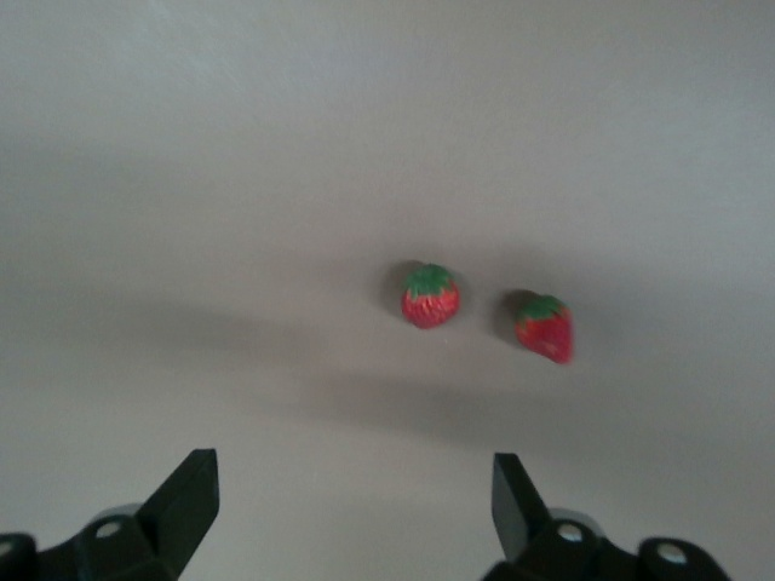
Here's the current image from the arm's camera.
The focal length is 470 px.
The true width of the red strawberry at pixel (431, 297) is 30 mm.
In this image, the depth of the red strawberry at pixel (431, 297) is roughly 237 mm.
